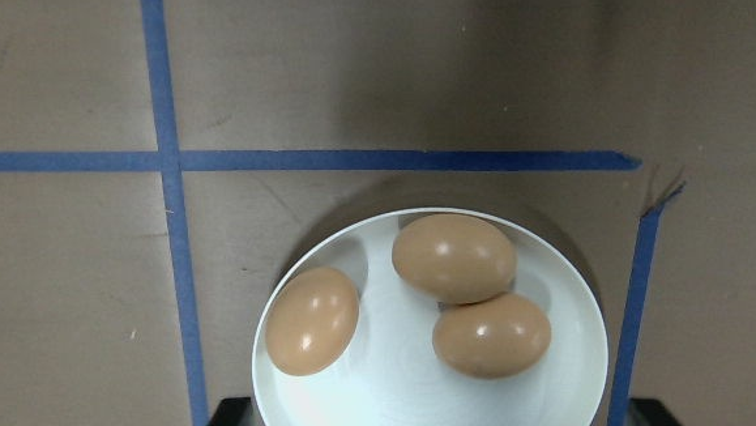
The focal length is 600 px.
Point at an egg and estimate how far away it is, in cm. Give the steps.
Location: (312, 315)
Opposite edges: (286, 373), (337, 270)
Size in the image = √((337 − 286)² + (373 − 270)²) = 115 px
Actual size ≈ 5.6 cm
Distance = focal length × actual size ÷ size in the image = 600 × 5.6 ÷ 115 = 29.2 cm
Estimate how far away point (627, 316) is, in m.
0.326
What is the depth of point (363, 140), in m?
0.293
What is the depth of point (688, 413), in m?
0.348
